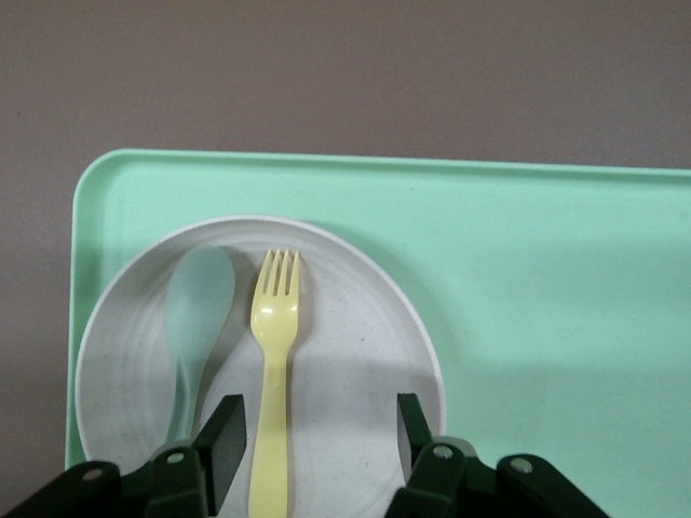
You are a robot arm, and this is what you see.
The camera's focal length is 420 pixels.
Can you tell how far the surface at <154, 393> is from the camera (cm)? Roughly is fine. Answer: around 24 centimetres
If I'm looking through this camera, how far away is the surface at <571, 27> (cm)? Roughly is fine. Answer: around 22 centimetres
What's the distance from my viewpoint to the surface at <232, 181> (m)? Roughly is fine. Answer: around 0.24 metres
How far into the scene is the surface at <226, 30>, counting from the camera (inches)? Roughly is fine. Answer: around 10 inches
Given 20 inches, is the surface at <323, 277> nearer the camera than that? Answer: yes
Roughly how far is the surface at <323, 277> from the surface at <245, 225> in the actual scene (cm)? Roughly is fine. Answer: around 5 centimetres
